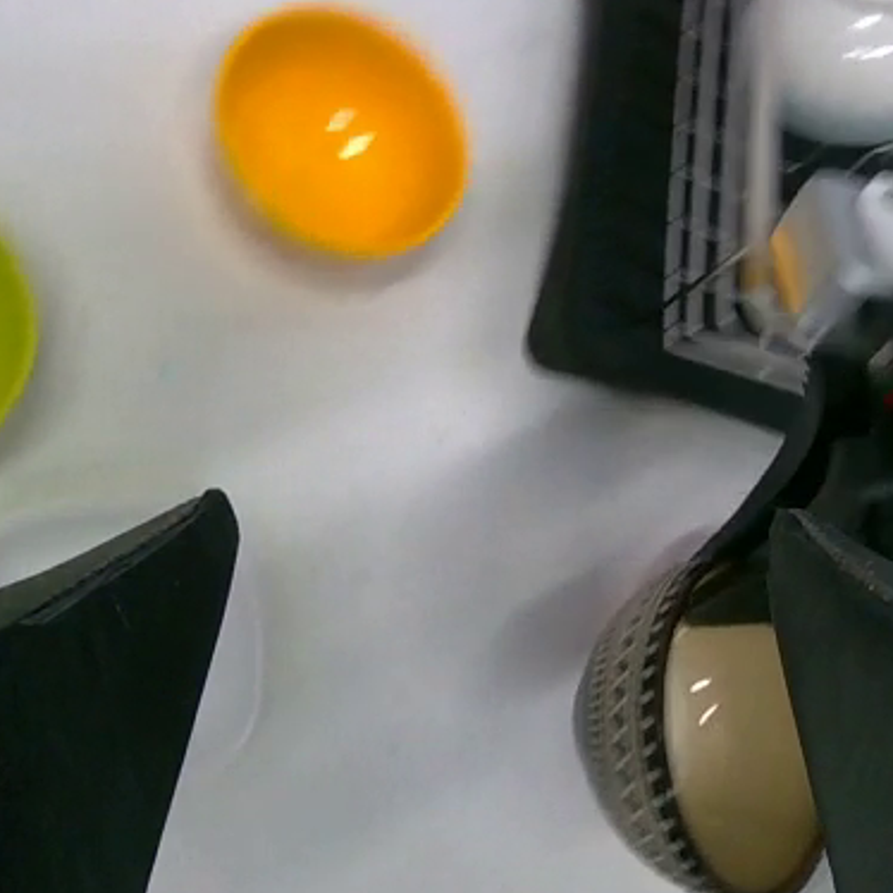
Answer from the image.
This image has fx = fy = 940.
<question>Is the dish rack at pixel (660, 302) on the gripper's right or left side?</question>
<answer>Right for the dish rack at pixel (660, 302).</answer>
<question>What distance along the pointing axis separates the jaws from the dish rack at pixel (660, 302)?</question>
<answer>28 cm.</answer>
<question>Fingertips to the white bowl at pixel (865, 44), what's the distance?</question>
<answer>41 cm away.</answer>
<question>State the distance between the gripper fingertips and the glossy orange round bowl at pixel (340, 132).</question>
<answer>Distance is 33 cm.</answer>
